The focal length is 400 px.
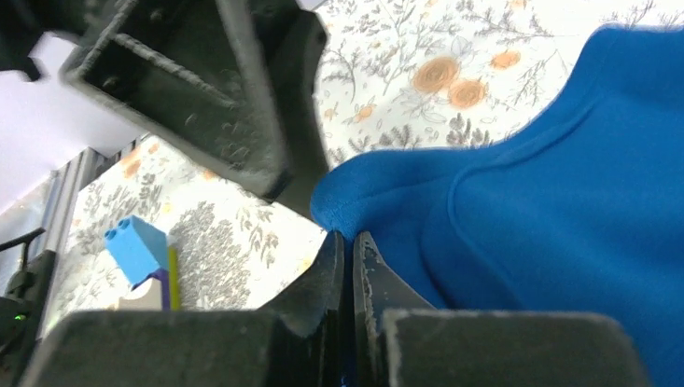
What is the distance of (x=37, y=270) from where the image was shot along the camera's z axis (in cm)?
47.7

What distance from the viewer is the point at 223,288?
0.32 meters

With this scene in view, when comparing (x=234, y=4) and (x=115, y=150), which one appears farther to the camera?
(x=115, y=150)

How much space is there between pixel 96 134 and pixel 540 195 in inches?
26.37

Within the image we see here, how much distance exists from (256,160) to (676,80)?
0.20 metres

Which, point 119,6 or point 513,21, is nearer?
point 119,6

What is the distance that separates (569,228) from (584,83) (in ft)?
0.28

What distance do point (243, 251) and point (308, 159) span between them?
0.17 m

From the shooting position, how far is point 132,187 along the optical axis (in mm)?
498

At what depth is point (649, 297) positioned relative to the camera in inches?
6.02

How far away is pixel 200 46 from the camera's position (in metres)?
0.15

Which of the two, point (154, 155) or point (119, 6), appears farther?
point (154, 155)

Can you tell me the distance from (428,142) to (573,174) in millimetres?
117

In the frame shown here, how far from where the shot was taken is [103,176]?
1.847ft

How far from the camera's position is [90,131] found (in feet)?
2.08

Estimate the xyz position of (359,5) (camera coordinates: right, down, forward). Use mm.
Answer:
(21, -216, 459)

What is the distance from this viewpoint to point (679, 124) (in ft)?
0.60

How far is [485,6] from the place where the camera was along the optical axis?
1.131ft

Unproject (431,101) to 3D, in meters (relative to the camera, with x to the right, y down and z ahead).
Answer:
(0.071, -0.073, 0.315)

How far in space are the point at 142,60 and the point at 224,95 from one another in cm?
3.6

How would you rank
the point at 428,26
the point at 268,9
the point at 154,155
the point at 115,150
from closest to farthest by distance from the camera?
the point at 268,9, the point at 428,26, the point at 154,155, the point at 115,150

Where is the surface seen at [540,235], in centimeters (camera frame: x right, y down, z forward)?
(8.9, 1.9, 17.7)

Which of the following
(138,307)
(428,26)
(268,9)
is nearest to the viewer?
(268,9)
